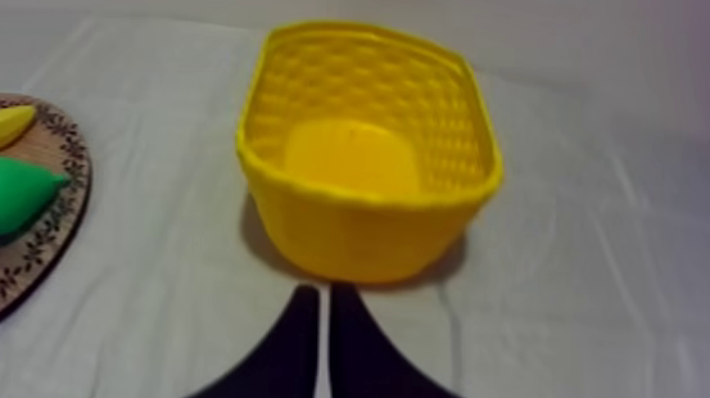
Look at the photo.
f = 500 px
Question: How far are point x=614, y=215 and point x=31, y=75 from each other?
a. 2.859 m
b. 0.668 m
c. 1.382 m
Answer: b.

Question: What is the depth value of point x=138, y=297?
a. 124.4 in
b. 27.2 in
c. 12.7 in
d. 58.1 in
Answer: c.

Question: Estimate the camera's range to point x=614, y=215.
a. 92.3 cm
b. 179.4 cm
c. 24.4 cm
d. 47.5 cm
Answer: d.

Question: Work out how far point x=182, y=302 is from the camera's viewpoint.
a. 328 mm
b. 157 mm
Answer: a.

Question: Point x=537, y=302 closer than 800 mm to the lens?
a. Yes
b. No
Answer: a.

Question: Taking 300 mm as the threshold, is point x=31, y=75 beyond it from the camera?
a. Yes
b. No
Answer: a.

